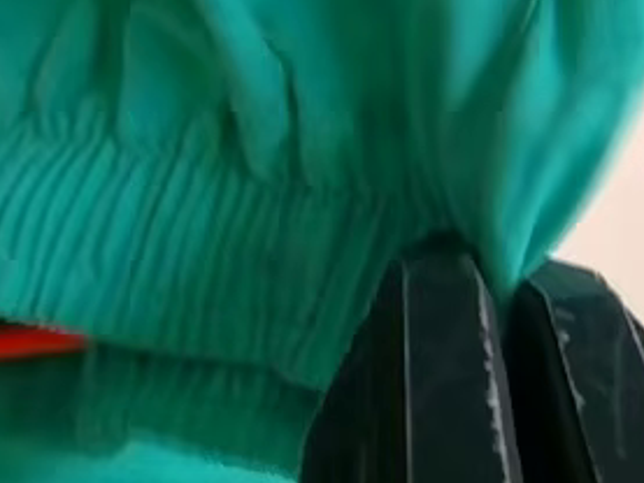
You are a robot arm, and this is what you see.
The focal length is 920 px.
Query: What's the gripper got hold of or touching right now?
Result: green fabric
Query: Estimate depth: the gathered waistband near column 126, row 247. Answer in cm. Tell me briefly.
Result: Close to 11.1 cm.
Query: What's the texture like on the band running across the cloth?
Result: It has lots of narrow, roughly parallel ridges, like gathered elastic.
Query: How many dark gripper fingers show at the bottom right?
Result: two
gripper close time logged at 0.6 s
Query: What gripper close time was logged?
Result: The gripper close time was logged at 0.6 s.
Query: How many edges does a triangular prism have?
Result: A triangular prism has nine edges.
